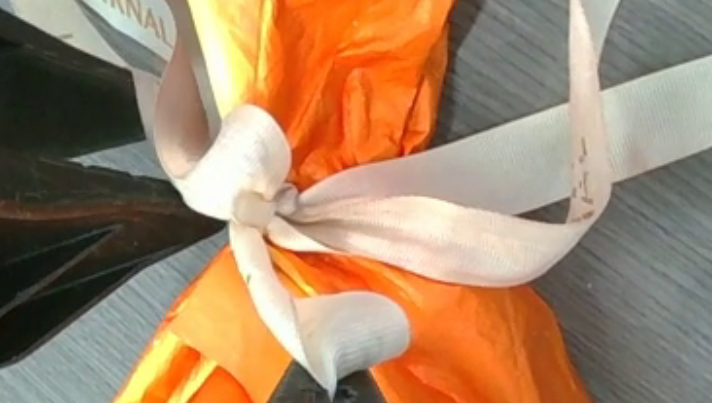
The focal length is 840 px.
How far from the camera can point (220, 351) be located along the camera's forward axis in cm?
20.4

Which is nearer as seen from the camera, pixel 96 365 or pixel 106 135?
pixel 106 135

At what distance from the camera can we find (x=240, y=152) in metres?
0.198

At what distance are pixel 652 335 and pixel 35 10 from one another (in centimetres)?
22.7

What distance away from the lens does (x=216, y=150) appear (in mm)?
202

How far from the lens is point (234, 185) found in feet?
0.653

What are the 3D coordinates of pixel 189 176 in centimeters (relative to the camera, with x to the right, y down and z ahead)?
(-4.2, -0.6, 21.3)

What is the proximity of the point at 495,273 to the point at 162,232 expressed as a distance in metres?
0.092

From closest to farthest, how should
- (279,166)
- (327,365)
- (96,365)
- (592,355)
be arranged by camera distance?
(327,365) → (279,166) → (592,355) → (96,365)

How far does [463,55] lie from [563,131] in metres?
0.037

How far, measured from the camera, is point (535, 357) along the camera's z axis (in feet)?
0.705

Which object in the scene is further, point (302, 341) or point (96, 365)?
point (96, 365)

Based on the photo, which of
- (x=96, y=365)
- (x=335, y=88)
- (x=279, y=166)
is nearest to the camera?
(x=279, y=166)

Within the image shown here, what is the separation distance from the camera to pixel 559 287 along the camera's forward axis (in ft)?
0.815

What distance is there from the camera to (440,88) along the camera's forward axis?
24.1 centimetres

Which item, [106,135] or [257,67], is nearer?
[257,67]

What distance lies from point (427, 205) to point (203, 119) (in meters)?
0.085

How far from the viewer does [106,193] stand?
0.673ft

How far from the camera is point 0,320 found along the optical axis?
21.6 centimetres

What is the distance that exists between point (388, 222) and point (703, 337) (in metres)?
0.101

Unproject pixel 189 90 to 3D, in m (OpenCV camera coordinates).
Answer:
(-0.051, -0.033, 0.260)

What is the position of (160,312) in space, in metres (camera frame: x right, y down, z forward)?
(-0.073, 0.041, 0.310)
